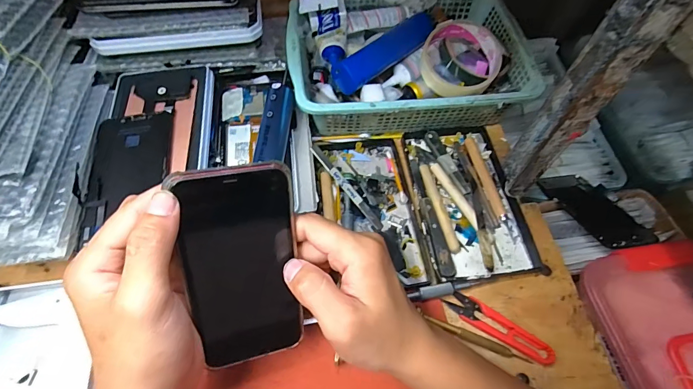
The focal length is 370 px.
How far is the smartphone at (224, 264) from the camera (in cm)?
25.4
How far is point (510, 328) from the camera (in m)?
0.330
